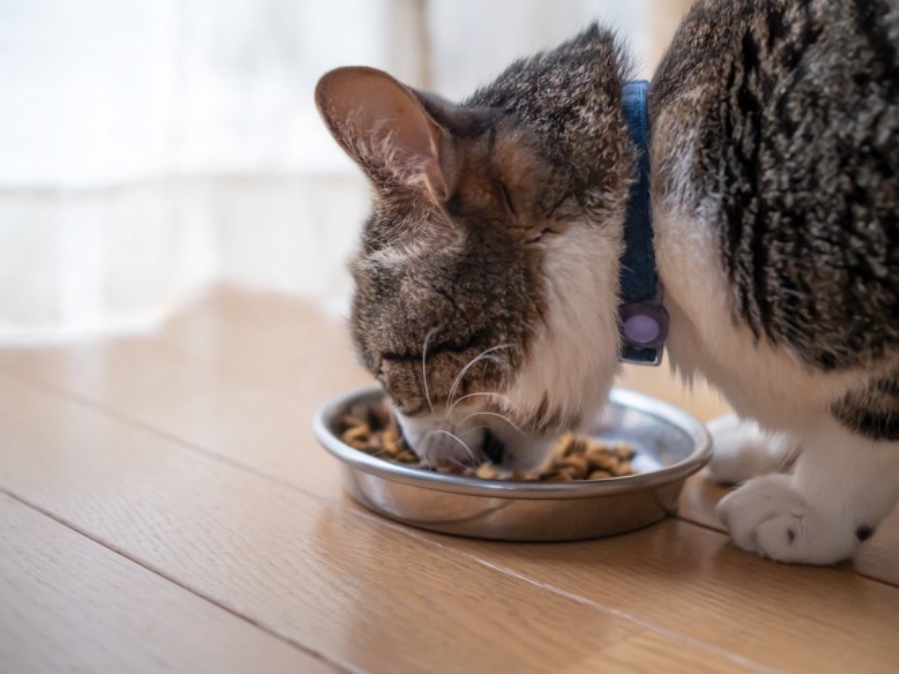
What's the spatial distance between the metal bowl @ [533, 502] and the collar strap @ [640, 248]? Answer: 10.7 cm.
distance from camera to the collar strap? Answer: 61.8 cm.
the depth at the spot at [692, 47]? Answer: 62.6 cm.
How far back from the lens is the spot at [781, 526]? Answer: 63.6 cm.
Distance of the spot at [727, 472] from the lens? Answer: 73.2 cm.
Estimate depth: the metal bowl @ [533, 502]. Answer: 63.6 cm.
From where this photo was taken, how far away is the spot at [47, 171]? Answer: 93.7 cm.
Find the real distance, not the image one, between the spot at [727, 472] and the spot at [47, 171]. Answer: 43.7 cm.
